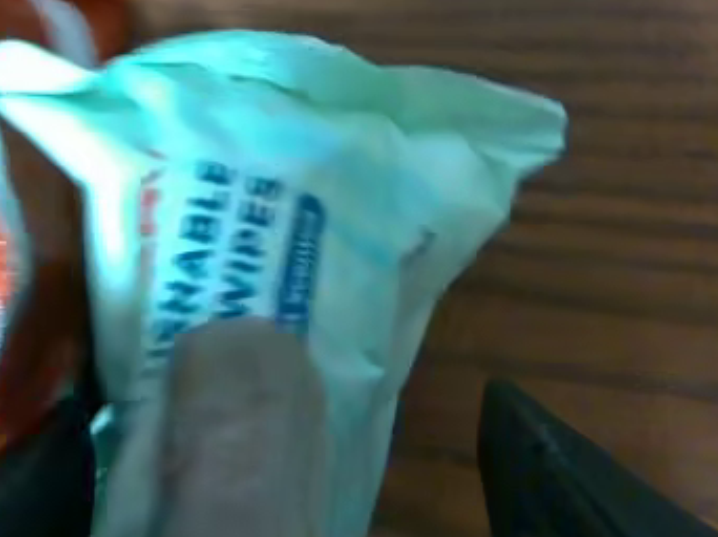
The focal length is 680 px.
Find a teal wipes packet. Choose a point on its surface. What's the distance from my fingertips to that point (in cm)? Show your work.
Where the fingertips would meet: at (267, 454), depth ≈ 9.5 cm
Teal wipes packet: at (297, 173), depth ≈ 8.3 cm
Forward = object depth - fingertip depth = 8.3 - 9.5 = -1.2 cm
Right of the fingertips ≈ 0.4 cm
Down from the fingertips ≈ -3.9 cm
Total distance = √(forward² + right² + down²) = √((-1.2)² + 0.4² + (-3.9)²) = 4.1 cm
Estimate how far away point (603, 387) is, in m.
0.110
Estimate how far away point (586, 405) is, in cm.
11.0
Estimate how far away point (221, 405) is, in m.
0.074
